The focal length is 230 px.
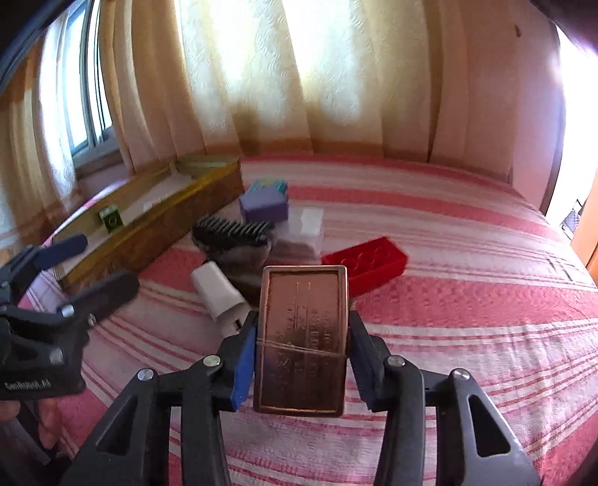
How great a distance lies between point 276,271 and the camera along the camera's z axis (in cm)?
11.2

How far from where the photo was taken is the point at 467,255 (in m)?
0.197

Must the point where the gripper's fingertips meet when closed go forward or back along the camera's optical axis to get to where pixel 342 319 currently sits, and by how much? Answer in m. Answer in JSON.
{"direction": "back", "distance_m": 0.030}

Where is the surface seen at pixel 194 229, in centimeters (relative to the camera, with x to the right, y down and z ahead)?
(-8.7, -2.3, 17.2)

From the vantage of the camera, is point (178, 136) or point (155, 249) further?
point (178, 136)

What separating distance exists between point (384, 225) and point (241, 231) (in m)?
0.159

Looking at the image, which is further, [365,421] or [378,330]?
[378,330]

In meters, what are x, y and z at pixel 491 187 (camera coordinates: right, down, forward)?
(0.409, -0.151, 0.352)

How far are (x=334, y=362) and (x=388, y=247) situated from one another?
0.117 m

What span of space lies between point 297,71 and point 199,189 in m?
0.318

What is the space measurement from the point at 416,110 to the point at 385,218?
30.2 centimetres

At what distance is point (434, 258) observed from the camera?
0.196 m

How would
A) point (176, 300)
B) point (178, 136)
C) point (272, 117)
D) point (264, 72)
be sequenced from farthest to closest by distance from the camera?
point (178, 136)
point (272, 117)
point (264, 72)
point (176, 300)

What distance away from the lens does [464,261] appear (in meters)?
0.189

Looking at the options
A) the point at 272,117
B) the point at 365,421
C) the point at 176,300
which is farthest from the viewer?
the point at 272,117

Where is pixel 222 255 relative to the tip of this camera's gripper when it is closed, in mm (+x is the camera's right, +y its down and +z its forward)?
(-59, -38, 32)

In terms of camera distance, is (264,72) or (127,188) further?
(264,72)

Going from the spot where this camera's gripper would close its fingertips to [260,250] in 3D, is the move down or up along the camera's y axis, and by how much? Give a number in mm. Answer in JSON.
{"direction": "up", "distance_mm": 41}

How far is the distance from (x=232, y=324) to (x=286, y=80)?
44.3 centimetres

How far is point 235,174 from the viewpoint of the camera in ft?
0.967

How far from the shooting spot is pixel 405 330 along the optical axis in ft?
0.467

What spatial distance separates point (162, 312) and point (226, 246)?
0.081 metres

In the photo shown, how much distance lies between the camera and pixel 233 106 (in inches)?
16.49

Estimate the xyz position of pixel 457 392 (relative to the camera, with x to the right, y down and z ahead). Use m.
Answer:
(0.052, 0.045, 0.054)

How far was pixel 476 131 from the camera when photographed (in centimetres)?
33.5

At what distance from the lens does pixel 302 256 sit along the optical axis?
0.205 m

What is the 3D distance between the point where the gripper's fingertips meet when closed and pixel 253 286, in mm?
43
